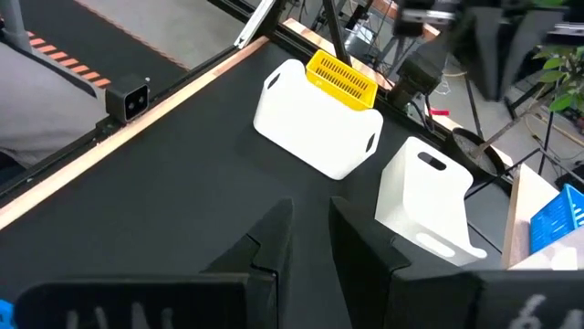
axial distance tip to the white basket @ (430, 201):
305 millimeters
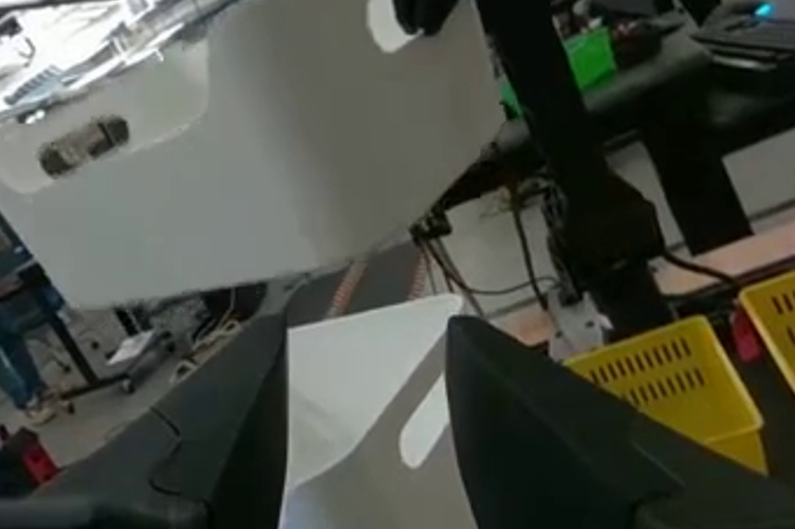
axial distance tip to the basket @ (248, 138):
110 millimeters
